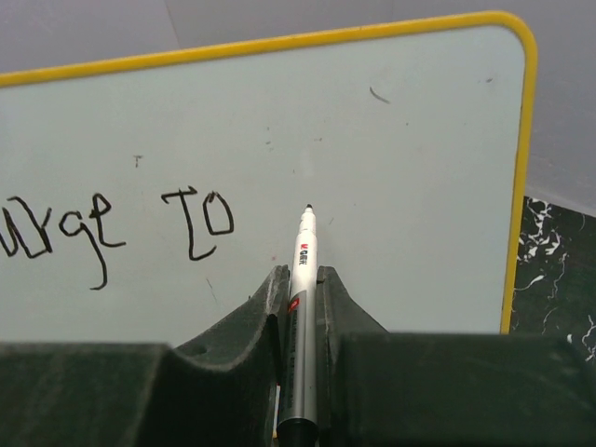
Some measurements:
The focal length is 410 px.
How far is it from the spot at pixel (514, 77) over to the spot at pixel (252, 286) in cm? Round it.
Straight line: 19 centimetres.

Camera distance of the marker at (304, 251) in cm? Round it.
Maybe 17 centimetres.

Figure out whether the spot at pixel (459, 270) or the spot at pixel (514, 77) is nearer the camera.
I'd say the spot at pixel (514, 77).

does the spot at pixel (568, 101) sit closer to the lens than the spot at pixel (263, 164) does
no

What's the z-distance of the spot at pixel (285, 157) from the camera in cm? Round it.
Approximately 22 centimetres.

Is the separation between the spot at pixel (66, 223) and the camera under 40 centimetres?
yes

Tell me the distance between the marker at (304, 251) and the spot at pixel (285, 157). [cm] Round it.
The distance is about 7 centimetres.

